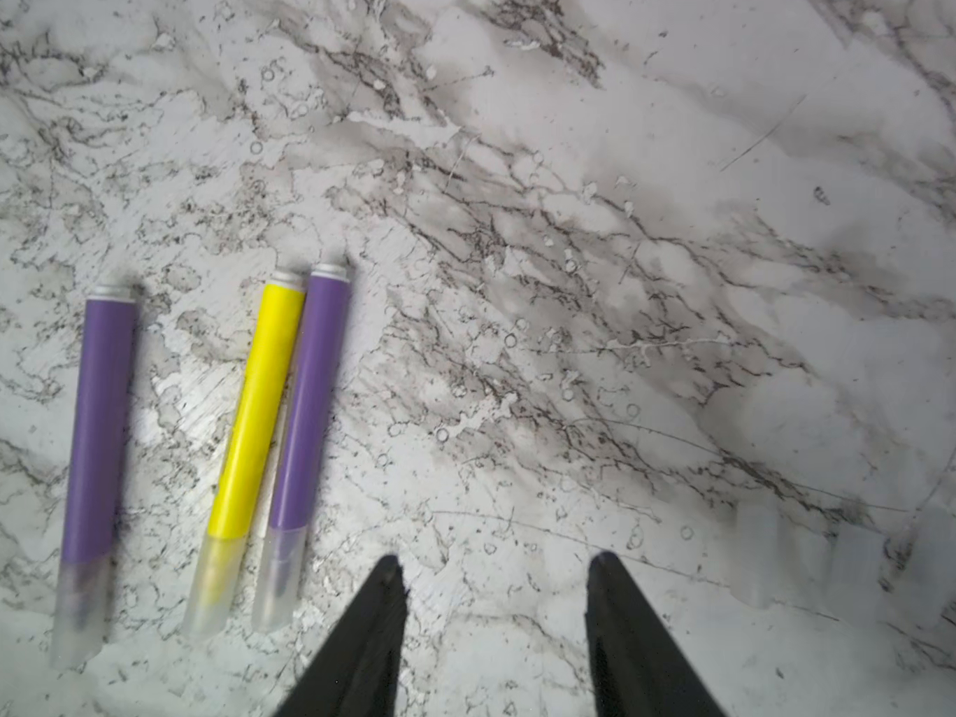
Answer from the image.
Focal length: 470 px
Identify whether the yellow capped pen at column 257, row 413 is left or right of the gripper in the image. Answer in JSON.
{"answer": "left"}

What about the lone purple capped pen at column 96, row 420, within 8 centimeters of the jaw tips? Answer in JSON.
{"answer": false}

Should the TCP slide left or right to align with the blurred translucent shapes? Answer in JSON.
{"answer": "right"}

